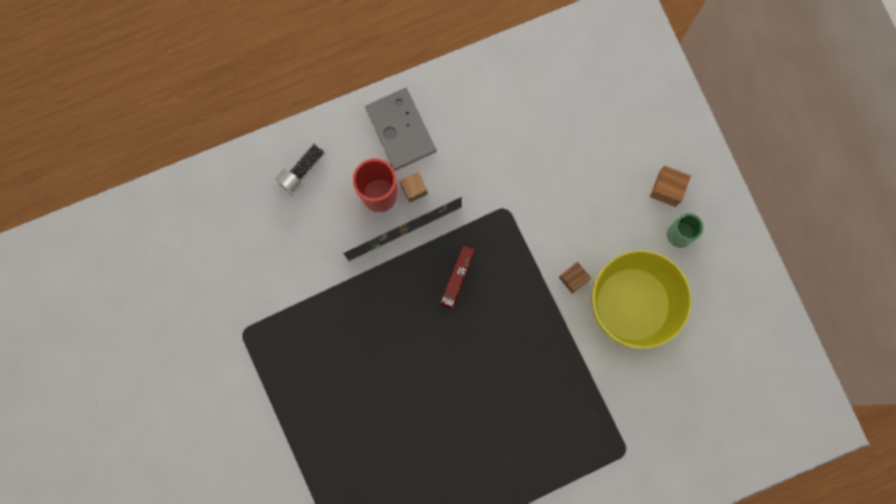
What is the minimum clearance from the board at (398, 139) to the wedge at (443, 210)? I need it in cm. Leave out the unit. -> 6.2
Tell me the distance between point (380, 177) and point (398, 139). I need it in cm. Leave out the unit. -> 5.1
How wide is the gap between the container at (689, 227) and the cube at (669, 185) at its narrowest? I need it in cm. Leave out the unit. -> 1.7
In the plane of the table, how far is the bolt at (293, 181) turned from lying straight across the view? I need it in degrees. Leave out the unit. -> 50
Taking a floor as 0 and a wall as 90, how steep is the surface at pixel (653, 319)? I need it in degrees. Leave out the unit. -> 0
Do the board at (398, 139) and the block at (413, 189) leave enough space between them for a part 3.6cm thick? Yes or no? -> No
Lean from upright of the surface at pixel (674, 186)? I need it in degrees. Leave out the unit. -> 90
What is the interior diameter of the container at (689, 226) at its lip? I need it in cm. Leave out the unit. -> 2.6
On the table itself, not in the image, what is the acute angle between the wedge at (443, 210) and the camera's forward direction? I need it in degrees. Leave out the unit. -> 67
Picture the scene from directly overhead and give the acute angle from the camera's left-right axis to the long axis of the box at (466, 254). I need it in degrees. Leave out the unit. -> 69
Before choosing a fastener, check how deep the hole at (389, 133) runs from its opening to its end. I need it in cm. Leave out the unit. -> 0.7
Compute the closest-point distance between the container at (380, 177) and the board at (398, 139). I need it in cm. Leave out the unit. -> 1.3
